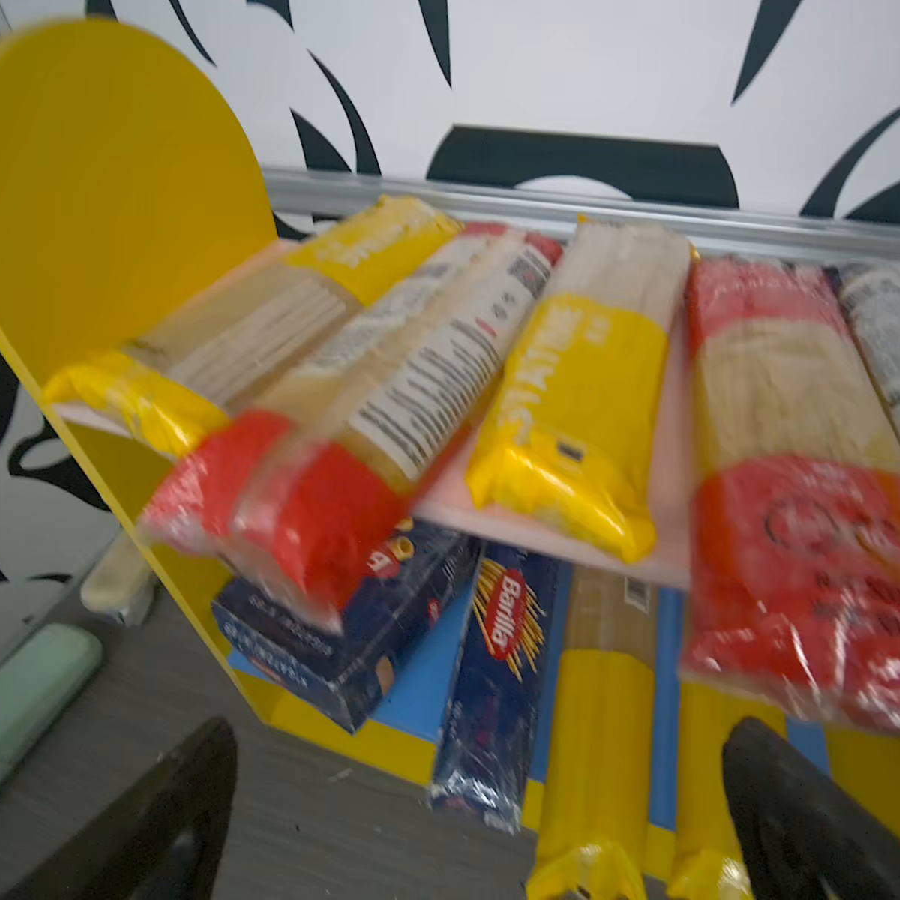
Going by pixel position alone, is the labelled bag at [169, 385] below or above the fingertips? above
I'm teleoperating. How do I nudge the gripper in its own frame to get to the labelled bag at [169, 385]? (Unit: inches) 5.2 inches left, 0.6 inches up, 5.6 inches forward
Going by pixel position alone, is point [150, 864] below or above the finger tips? below
